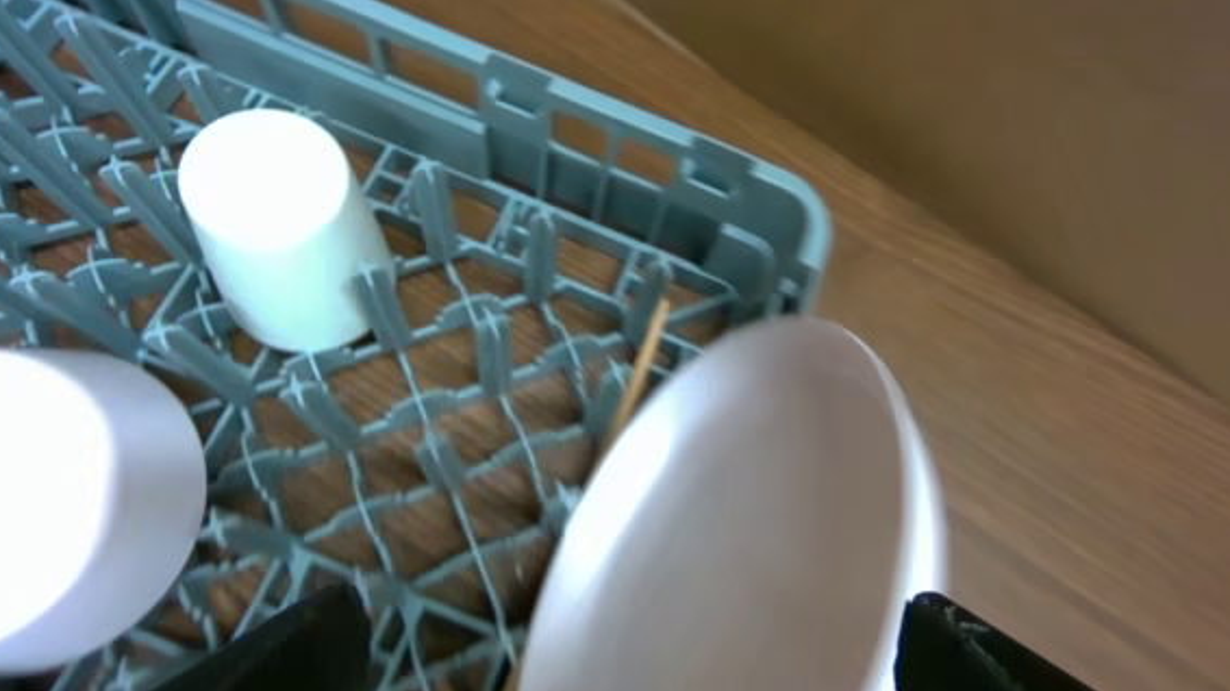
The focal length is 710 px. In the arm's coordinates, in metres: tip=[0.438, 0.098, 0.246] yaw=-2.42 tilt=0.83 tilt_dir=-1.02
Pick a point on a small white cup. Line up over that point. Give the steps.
Small white cup: at (72, 457)
Where the gripper would land: (543, 633)
Offset right in the image: about -0.159 m
Offset up in the image: about 0.051 m
Image right, in the arm's axes = (cos(yaw), sin(yaw)) = (cos(-2.42), sin(-2.42)) = (-0.751, -0.661)
Image up, in the arm's axes = (-sin(yaw), cos(yaw)) = (0.661, -0.751)
Move = offset right * image right + offset up * image up = -0.159 * (-0.751, -0.661) + 0.051 * (0.661, -0.751) = (0.153, 0.067) m
Goal = tip + move = (0.438, 0.098) + (0.153, 0.067) = (0.591, 0.165) m
Distance to move = sqrt(0.153^2 + 0.067^2) = 0.167 m
Already lined up (within 0.02 m)? 0.167 >= 0.02, so no
